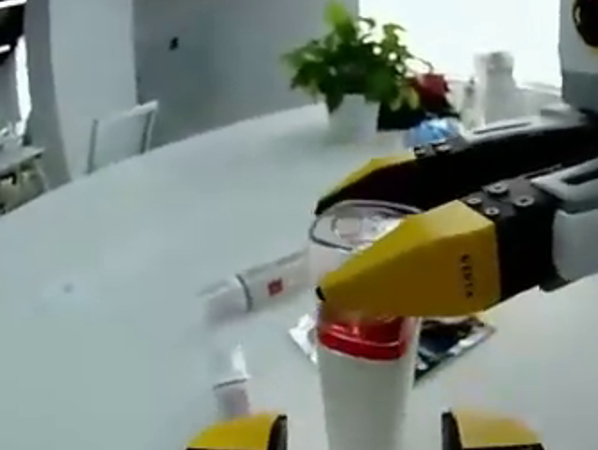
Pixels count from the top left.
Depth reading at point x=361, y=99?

0.91 m.

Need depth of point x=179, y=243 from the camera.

0.50 m.

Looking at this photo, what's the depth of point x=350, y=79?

0.91 m.

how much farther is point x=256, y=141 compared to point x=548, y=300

0.74 m.

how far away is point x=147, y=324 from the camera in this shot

0.35 m.

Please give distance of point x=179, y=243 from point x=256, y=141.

0.62 m.

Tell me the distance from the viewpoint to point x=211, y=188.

0.71 m.

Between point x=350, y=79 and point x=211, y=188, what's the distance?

0.46 m.

